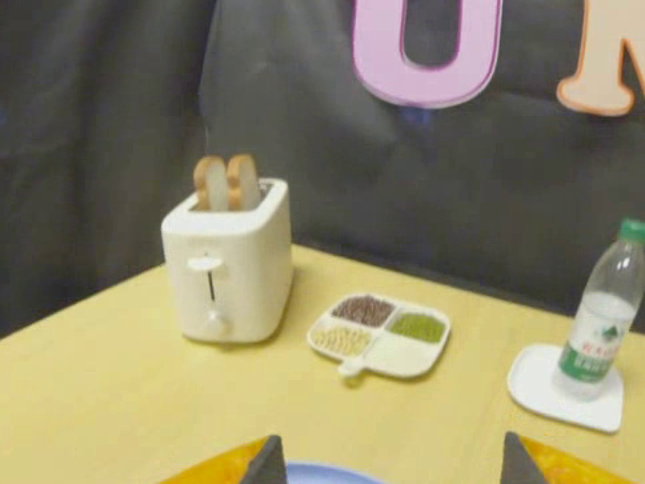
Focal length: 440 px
**Question:** Estimate the distance from the camera to the wooden table located at 100,402. I need it in inches. Leave out the unit.
**Answer:** 16.3

**Question:** Distance, the white coaster located at 559,396 to the wooden table located at 100,402? I need it in inches. Leave out the unit.
**Answer:** 20.6

**Question:** Depth to the white coaster located at 559,396, please. I need it in inches. Leave out the unit.
**Answer:** 16.3

**Question:** Can you tell how far the spot at pixel 499,238 is from the camera? I need it in inches. Leave out the unit.
**Answer:** 26.9

**Question:** I'm trying to figure out if the spot at pixel 531,248 or the spot at pixel 101,398 is closer to the camera. Which?
**Answer:** spot at pixel 101,398

**Question:** how far is the spot at pixel 505,326 from the spot at pixel 472,66 in real life
I need it in inches. Leave out the unit.
**Answer:** 18.1

**Question:** Please tell me the depth of the spot at pixel 276,275 as seen from the camera. I need it in inches. Leave out the unit.
**Answer:** 22.3

